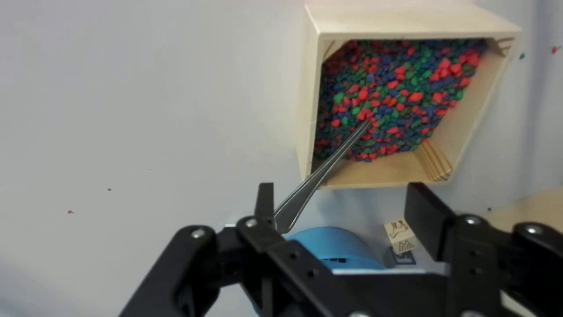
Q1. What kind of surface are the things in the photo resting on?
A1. A plain, pale flat surface

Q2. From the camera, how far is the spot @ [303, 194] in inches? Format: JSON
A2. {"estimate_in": 10.4}

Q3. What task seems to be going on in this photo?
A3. A metal tool is being used to pick at or scoop small colored pieces in a box.

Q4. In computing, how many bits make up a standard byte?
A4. Eight

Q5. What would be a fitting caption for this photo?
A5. A slender metal tool reaches into a wooden box of red, green and blue bits.

